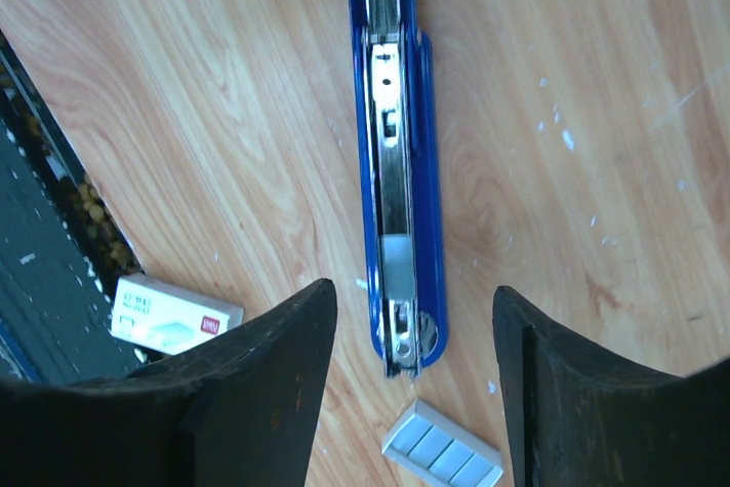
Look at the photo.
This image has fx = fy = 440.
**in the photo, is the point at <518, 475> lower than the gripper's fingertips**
Yes

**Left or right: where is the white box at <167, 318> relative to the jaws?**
Left

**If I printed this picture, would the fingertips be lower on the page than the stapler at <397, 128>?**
Yes

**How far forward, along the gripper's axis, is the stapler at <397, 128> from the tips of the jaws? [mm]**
57 millimetres

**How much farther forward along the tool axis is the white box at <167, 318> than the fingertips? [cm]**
1.9 centimetres

